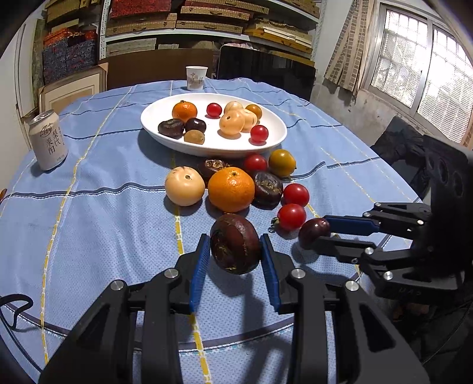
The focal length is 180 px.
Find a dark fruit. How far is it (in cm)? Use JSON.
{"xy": [235, 245], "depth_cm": 10.6}
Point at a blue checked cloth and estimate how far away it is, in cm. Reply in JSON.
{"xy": [84, 224], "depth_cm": 14.0}
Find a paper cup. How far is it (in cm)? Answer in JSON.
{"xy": [196, 73], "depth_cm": 47.3}
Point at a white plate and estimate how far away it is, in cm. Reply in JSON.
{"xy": [160, 111], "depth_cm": 29.9}
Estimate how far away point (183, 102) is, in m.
0.28
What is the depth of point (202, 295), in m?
0.12
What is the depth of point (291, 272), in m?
0.08
